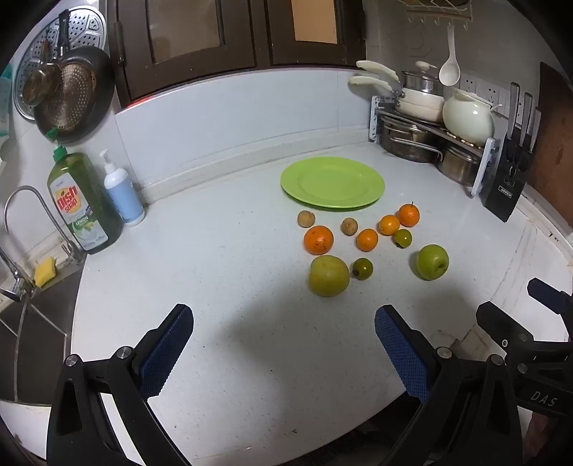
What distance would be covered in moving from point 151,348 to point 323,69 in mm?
686

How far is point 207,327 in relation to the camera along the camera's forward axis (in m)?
0.249

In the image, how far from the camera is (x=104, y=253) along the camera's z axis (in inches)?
14.42

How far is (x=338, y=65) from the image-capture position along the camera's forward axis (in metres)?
0.525

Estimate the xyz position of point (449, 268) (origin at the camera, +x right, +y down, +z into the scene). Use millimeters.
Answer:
(264, 40, 276)

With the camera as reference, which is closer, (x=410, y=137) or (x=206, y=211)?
(x=206, y=211)

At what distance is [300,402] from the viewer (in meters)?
0.180

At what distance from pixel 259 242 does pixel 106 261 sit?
1.090 ft

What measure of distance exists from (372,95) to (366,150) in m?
0.191

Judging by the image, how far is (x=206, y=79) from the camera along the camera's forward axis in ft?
1.335

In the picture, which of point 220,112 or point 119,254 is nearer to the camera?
point 119,254

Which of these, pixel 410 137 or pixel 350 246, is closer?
pixel 350 246

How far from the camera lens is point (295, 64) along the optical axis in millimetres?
481

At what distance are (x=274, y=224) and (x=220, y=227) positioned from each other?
0.099 m

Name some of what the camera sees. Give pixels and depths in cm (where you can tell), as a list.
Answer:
- green apple (432, 262): 24.3 cm
- dish soap bottle (83, 201)
- bare green plate (332, 183): 45.9 cm
- yellow-green pear-like fruit (328, 275): 24.3 cm
- pump bottle (124, 194): 36.8 cm
- sink faucet (50, 210)

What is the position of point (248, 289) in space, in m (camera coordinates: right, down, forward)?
(-0.048, 0.062, 0.289)

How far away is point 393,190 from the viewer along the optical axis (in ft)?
1.435

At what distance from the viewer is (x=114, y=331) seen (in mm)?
239
